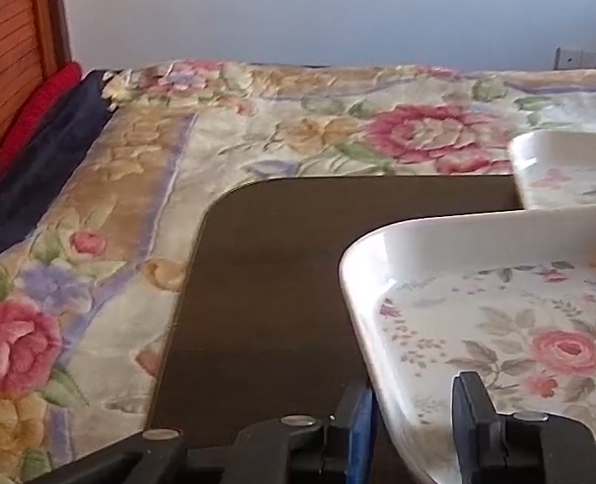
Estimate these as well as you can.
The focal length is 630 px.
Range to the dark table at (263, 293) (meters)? 0.309 meters, roughly.
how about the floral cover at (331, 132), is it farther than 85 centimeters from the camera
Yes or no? Yes
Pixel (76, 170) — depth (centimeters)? 90.6 centimeters from the camera.
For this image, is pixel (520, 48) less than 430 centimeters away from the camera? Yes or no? Yes
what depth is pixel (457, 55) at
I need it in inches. 78.1 inches from the camera.
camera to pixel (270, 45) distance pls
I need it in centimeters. Roughly 201.7 centimeters from the viewpoint.
